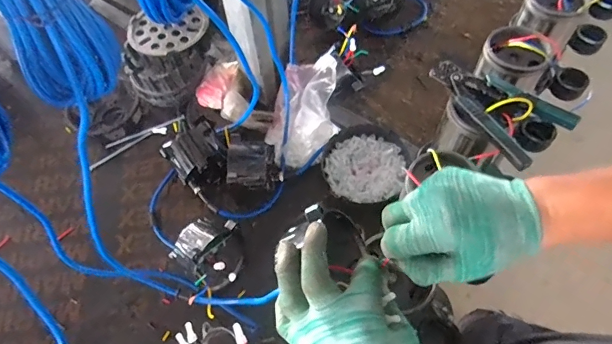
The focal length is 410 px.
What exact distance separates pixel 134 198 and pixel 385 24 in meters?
0.616

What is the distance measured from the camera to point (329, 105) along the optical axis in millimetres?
757

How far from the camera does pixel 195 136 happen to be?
2.162 feet

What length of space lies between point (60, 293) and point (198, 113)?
0.369m

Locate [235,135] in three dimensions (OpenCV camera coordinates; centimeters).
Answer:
(-11.3, -5.8, 66.2)

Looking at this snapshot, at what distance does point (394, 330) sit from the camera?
341mm

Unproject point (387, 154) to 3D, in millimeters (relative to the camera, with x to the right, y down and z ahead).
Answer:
(136, -30, 694)

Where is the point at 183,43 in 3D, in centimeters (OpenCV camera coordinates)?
(-19.8, -20.8, 66.6)

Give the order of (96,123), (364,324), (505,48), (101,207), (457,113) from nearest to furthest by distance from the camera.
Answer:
(364,324) < (457,113) < (505,48) < (101,207) < (96,123)

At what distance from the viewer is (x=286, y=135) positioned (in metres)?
0.702

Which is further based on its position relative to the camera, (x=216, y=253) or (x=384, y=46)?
(x=384, y=46)

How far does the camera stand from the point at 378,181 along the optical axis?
67.4 cm

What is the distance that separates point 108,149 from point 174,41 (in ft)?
0.782

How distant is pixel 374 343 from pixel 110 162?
0.600 m

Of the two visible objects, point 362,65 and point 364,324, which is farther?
point 362,65

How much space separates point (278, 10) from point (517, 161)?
407mm

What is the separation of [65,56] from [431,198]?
327 millimetres

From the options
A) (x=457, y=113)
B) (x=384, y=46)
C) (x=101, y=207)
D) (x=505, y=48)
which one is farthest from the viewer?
(x=384, y=46)

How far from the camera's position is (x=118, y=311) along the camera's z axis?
614 mm

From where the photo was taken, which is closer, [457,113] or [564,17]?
[457,113]

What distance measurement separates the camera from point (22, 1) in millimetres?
302

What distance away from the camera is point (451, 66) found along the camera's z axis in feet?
1.849

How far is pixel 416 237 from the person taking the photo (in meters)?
0.334
